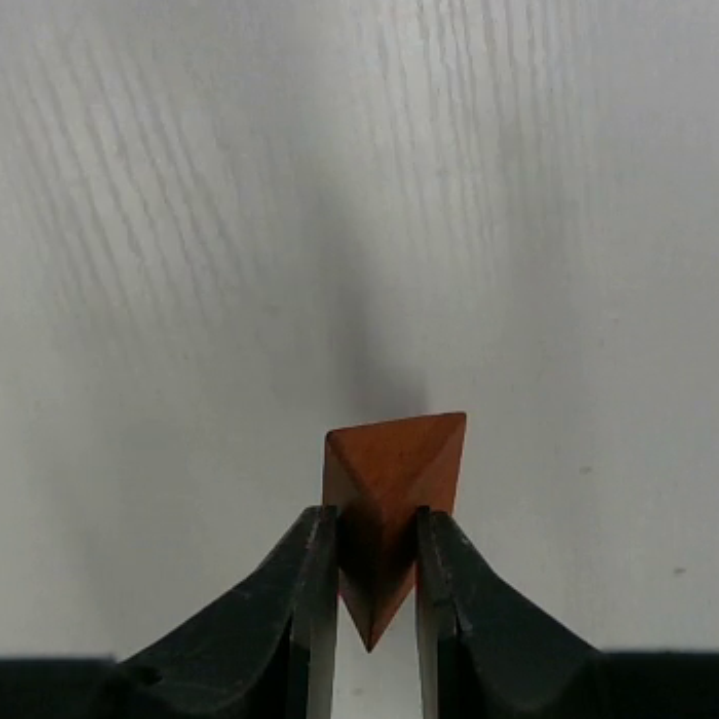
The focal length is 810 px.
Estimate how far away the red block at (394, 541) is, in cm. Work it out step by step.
Physical span ≈ 3.5 cm
Opposite edges: (394, 420), (394, 613)
Span in the image = 613 - 420 = 193 px
Distance from the camera = focal length * physical span / span in the image = 810 * 3.5 / 193 = 14.7 cm
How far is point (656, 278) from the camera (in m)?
0.177
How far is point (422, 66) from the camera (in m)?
0.160
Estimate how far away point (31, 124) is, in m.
0.160
